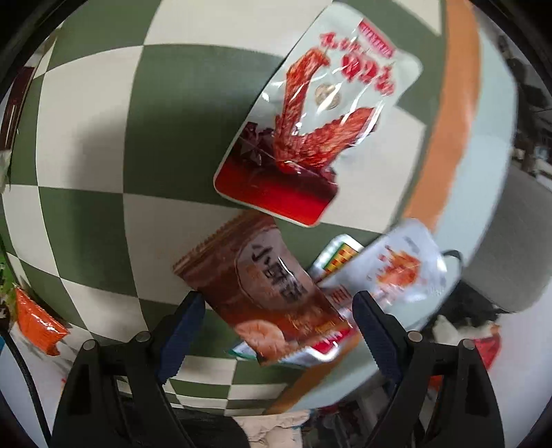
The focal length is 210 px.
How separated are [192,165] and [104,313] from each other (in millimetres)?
147

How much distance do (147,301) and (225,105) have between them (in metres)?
0.13

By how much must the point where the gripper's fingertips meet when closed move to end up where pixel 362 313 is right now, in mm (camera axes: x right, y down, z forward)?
(47, 9, -26)

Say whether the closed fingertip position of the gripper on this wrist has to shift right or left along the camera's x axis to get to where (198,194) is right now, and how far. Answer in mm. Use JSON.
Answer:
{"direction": "left", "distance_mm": 36}

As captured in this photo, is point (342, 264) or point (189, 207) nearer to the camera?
point (189, 207)

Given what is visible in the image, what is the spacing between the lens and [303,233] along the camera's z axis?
0.12 metres

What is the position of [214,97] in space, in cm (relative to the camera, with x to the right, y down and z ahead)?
(-2.6, -5.6, 7.2)

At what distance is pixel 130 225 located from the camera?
0.303 feet

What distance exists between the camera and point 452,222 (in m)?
0.14

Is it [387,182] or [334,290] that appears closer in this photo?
[387,182]

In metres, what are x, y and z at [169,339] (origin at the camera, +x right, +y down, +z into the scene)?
(-0.047, 0.046, 0.075)

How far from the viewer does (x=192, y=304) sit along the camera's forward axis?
0.345 feet

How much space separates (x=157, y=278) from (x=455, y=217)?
0.24 m

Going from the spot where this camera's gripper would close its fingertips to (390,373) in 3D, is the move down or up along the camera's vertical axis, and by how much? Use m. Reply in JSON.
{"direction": "down", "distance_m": 0.024}

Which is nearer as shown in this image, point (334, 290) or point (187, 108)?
point (187, 108)

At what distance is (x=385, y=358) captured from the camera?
2.89 inches

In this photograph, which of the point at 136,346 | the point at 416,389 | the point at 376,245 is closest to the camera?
the point at 416,389

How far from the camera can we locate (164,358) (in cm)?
6.7

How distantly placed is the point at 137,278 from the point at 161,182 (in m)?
0.07

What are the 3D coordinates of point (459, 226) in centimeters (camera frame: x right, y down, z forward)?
(17.1, -0.6, 14.5)

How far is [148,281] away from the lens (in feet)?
0.37

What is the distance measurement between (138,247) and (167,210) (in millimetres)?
32

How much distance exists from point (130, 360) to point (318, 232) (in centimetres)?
11.3

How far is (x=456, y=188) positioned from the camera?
12.1 cm

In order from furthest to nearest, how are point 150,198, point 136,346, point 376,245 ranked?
point 376,245
point 150,198
point 136,346

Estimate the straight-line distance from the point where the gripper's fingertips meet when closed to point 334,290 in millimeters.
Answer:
38

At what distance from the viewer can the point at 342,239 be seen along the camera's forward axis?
0.12 metres
